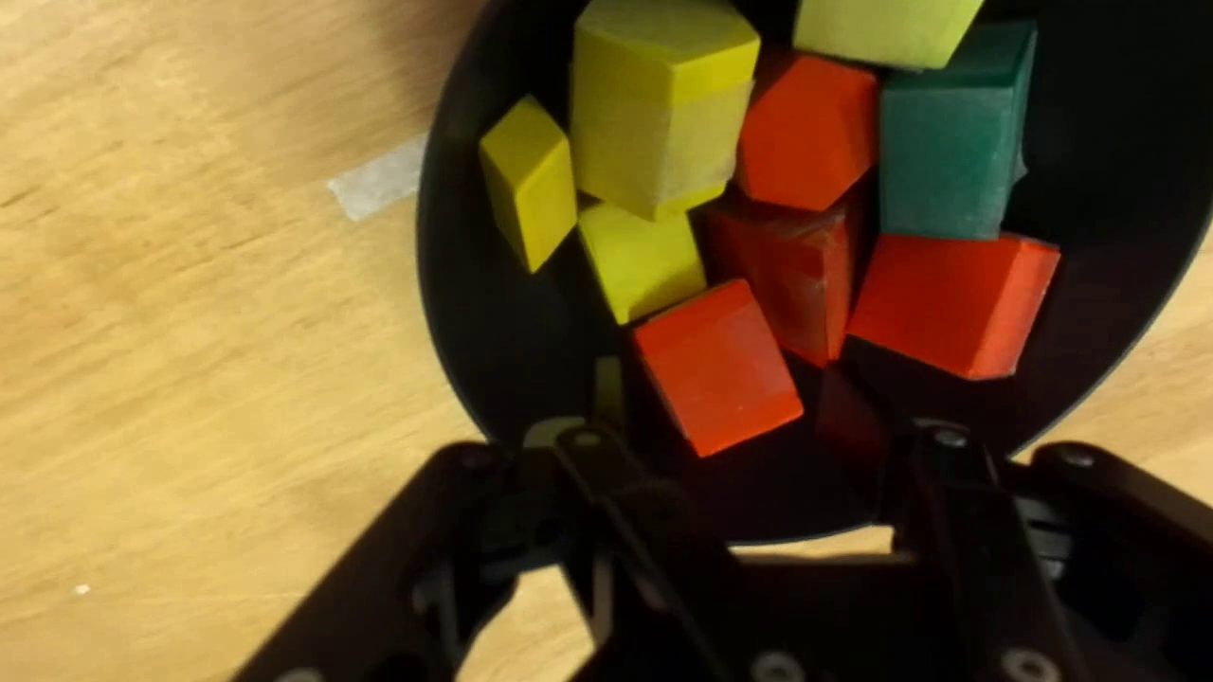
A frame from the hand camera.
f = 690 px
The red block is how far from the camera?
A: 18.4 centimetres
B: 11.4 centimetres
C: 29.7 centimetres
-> A
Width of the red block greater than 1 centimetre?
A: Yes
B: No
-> A
